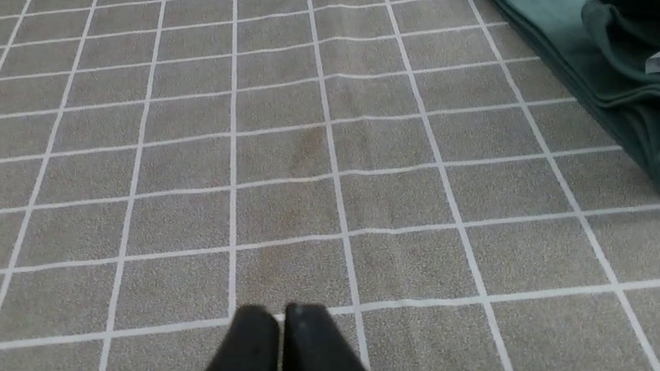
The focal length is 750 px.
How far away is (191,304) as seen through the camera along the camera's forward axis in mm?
296

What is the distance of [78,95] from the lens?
1.355 feet

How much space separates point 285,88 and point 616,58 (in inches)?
6.32

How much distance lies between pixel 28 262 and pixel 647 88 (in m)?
0.273

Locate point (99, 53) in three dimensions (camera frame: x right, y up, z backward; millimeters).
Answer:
(-139, 80, -446)

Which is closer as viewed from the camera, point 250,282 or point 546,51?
point 250,282

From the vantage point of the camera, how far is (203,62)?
431 millimetres

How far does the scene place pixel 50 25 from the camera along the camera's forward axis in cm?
47.7

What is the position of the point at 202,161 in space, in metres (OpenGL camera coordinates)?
(-0.062, 0.012, -0.363)

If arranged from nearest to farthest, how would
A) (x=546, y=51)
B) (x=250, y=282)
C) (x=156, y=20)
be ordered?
(x=250, y=282) → (x=546, y=51) → (x=156, y=20)

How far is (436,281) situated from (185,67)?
208 millimetres

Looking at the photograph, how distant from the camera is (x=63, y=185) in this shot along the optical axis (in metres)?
0.356

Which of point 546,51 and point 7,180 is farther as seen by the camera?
point 546,51

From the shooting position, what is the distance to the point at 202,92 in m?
0.408

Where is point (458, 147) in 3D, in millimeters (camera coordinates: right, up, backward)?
(60, 18, -359)

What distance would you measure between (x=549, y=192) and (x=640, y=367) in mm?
89

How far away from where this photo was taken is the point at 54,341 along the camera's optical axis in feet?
0.936

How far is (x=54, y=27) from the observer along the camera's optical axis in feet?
1.558

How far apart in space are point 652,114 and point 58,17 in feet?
1.172

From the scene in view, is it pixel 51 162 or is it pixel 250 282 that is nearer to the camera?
pixel 250 282

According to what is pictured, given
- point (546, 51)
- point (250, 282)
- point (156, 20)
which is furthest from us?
point (156, 20)

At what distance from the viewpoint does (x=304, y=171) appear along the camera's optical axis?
35.3 centimetres

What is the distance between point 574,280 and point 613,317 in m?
0.020
